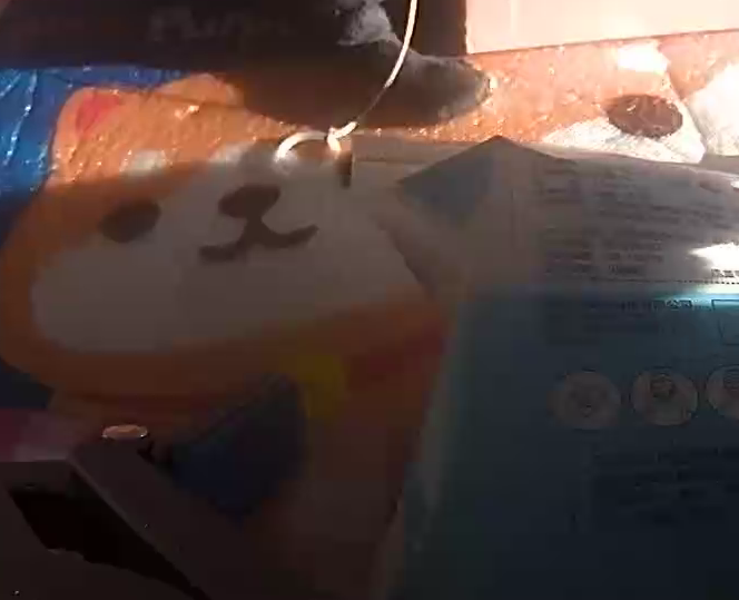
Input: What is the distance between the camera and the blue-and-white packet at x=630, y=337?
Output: Approximately 107 mm
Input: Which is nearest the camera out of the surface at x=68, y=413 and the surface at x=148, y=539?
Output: The surface at x=148, y=539
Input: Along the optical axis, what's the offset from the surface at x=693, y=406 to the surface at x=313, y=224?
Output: Approximately 106 mm
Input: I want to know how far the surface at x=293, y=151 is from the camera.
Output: Approximately 228 mm
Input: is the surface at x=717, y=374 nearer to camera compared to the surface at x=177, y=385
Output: Yes
